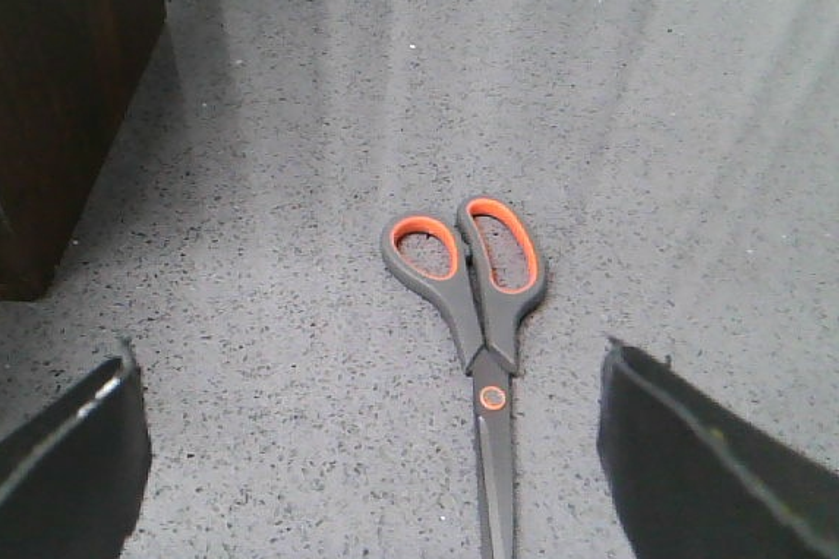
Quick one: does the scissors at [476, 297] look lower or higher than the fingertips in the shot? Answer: Higher
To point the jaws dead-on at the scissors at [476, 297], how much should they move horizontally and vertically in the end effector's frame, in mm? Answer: 49 mm right / 86 mm down
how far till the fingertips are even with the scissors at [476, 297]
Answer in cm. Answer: About 20 cm
